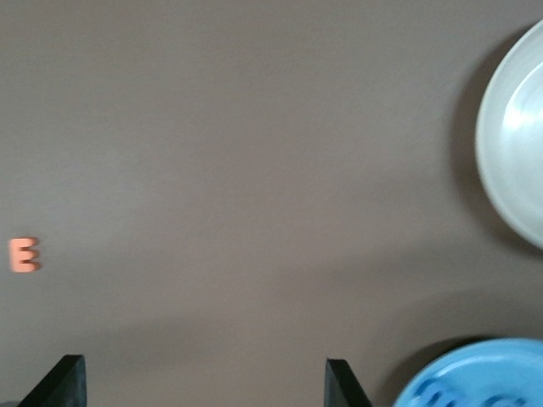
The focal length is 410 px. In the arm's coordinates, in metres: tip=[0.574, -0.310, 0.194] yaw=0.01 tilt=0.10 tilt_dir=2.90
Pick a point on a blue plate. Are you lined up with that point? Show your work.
Blue plate: pixel (511, 382)
Where the gripper would land: (242, 280)
Gap right in the picture ≈ 0.226 m
Gap up in the picture ≈ -0.087 m
Picture right, in the arm's axes = (cos(yaw), sin(yaw)) = (cos(0.01), sin(0.01)) = (1.000, 0.010)
Picture up, in the arm's axes = (-sin(yaw), cos(yaw)) = (-0.010, 1.000)
Move = gap right * picture right + gap up * picture up = 0.226 * (1.000, 0.010) + (-0.087) * (-0.010, 1.000) = (0.227, -0.085) m
New position = tip + move = (0.574, -0.310) + (0.227, -0.085) = (0.801, -0.395) m
Distance to move = sqrt(0.227^2 + (-0.085)^2) = 0.242 m
Lined up (within 0.02 m)? 0.242 >= 0.02, so no
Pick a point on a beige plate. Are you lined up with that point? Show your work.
Beige plate: pixel (529, 166)
Where the gripper would land: (242, 280)
Gap right in the picture ≈ 0.234 m
Gap up in the picture ≈ 0.093 m
Picture right, in the arm's axes = (cos(yaw), sin(yaw)) = (cos(0.01), sin(0.01)) = (1.000, 0.010)
Picture up, in the arm's axes = (-sin(yaw), cos(yaw)) = (-0.010, 1.000)
Move = gap right * picture right + gap up * picture up = 0.234 * (1.000, 0.010) + 0.093 * (-0.010, 1.000) = (0.233, 0.095) m
New position = tip + move = (0.574, -0.310) + (0.233, 0.095) = (0.807, -0.215) m
Distance to move = sqrt(0.233^2 + 0.095^2) = 0.252 m
Lined up (within 0.02 m)? 0.252 >= 0.02, so no
